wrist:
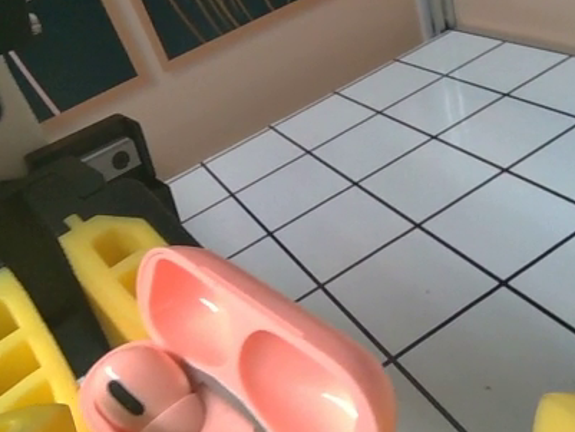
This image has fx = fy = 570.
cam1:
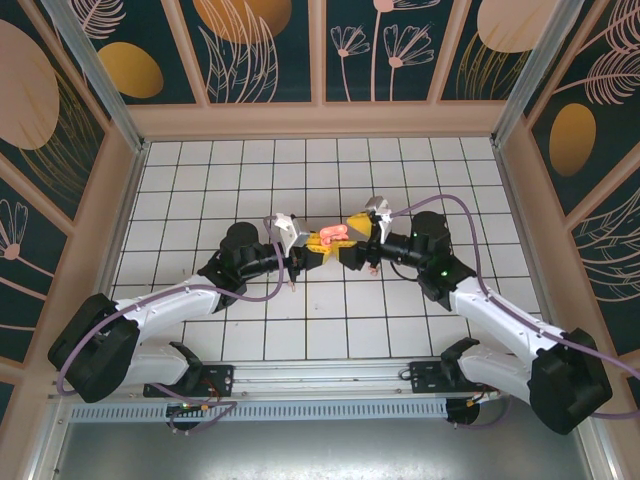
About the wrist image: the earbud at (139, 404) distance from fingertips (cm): 3.0
